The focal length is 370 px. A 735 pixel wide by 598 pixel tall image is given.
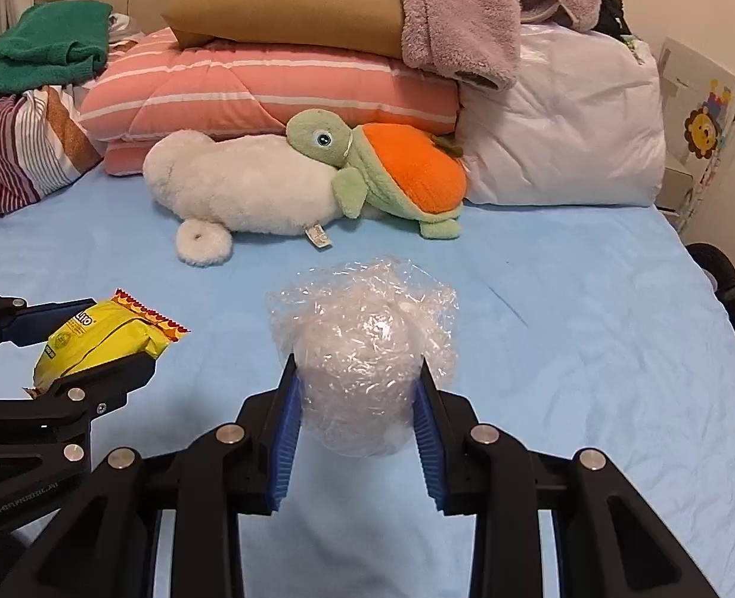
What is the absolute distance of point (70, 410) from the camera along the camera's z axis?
9.0cm

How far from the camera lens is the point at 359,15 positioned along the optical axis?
375 mm

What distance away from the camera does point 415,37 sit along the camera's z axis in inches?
14.31

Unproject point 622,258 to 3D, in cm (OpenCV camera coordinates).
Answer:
(40.7, -5.6, 48.1)

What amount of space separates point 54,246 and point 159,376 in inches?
13.54

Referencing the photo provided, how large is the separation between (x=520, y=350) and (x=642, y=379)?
0.179 metres

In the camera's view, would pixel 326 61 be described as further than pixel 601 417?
Yes

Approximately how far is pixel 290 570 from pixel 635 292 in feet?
1.800

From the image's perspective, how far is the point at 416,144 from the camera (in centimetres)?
43.4

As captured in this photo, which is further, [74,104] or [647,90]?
[74,104]

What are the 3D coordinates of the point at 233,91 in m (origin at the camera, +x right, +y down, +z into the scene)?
(-0.184, -0.285, 0.425)

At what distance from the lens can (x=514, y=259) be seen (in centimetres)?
46.0

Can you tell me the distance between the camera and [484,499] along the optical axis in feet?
0.204

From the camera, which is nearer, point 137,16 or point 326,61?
point 326,61

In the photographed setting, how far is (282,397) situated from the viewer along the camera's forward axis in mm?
91

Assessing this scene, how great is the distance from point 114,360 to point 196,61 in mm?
503

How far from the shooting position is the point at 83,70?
0.457 m

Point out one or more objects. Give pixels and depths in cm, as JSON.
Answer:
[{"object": "white plush", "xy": [244, 189], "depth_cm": 39.5}, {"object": "green-and-orange turtle toy", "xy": [387, 171], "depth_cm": 42.6}]
